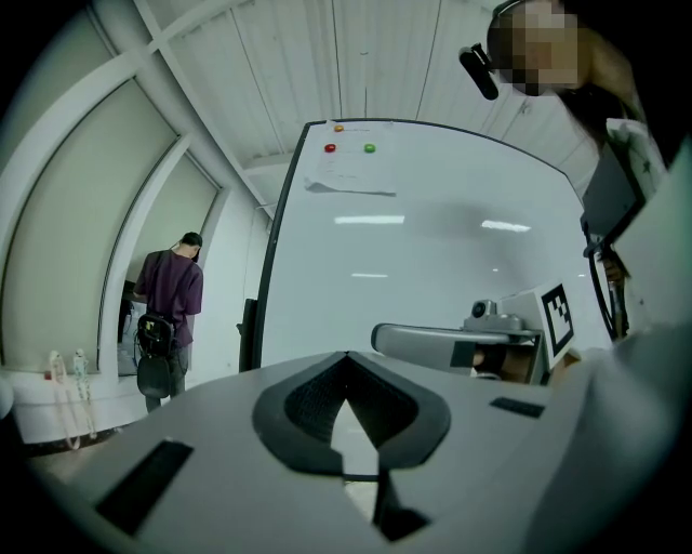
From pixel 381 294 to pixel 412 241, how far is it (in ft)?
0.37

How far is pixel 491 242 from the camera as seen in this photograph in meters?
0.26

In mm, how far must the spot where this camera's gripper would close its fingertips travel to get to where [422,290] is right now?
188

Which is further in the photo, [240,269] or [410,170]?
[240,269]

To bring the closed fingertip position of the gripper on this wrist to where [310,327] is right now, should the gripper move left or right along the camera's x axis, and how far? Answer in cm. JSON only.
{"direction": "left", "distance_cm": 6.6}

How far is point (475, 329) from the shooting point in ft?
0.45

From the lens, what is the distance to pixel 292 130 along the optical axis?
4.408ft

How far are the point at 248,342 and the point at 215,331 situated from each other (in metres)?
2.00

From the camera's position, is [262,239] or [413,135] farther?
[262,239]

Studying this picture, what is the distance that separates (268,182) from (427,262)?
2425 mm

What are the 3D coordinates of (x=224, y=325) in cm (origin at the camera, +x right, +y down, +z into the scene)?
(-153.1, 62.5, 172.7)

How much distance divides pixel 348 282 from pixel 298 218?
167 millimetres

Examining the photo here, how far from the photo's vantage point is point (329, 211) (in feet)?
1.01

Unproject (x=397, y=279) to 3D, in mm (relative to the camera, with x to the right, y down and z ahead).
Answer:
(84, 7, 262)

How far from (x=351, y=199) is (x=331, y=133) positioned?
280 millimetres

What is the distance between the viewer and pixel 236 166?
5.026ft

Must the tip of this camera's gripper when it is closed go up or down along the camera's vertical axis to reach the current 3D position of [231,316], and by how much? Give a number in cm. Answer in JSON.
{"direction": "down", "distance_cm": 49.2}

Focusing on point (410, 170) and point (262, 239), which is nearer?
point (410, 170)

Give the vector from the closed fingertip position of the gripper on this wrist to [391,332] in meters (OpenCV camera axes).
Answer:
(0.027, -0.009, 0.009)

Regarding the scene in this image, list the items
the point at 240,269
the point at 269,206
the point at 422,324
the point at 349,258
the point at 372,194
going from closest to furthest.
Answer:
the point at 422,324 → the point at 349,258 → the point at 372,194 → the point at 240,269 → the point at 269,206

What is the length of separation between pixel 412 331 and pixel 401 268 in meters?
0.17

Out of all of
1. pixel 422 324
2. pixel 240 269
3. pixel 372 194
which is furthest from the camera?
pixel 240 269

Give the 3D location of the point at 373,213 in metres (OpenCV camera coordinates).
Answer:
(0.052, -0.118, 0.299)

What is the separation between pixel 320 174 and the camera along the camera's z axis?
33.6 cm

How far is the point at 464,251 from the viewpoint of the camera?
10.31 inches

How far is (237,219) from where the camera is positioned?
74.01 inches

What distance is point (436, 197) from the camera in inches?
11.69
